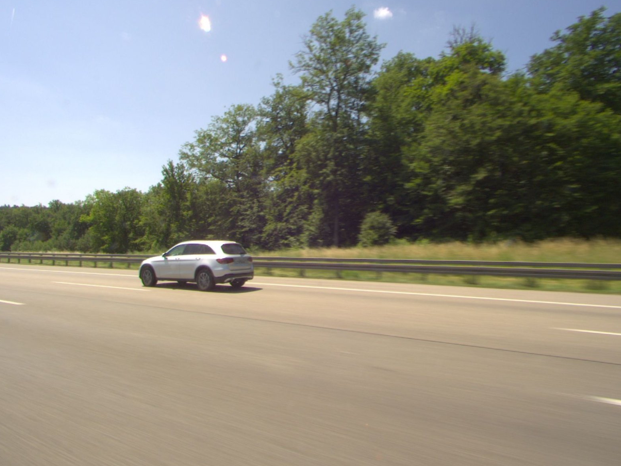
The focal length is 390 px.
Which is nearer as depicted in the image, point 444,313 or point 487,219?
point 444,313

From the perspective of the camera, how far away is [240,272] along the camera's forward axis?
12.2 metres

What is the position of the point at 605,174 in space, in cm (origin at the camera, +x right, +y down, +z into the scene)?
(2104, -400, 2910)

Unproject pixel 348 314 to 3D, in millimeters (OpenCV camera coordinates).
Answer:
(845, 1770, 8889)

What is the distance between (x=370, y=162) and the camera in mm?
42771

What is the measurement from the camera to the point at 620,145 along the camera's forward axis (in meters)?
30.2

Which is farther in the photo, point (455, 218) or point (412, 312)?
point (455, 218)

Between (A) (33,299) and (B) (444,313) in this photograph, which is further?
(A) (33,299)

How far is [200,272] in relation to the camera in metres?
12.9

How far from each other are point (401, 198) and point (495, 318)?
2826 centimetres

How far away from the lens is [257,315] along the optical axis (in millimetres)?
8581

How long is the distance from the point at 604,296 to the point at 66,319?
15.2m

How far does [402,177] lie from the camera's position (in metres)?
35.3

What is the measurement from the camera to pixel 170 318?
8.10 meters

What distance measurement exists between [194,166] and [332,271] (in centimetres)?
4835

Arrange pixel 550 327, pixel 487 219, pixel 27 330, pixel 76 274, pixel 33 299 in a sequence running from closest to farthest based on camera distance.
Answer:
1. pixel 27 330
2. pixel 550 327
3. pixel 33 299
4. pixel 76 274
5. pixel 487 219

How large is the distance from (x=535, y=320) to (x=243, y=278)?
7.80m

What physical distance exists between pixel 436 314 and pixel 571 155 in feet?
91.5

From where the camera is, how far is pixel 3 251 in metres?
36.0

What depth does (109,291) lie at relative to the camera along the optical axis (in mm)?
12799

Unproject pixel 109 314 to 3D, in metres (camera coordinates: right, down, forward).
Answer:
(-4.49, 1.73, 8.51)

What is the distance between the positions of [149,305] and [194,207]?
208 feet

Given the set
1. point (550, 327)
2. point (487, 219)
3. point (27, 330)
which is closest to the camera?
point (27, 330)
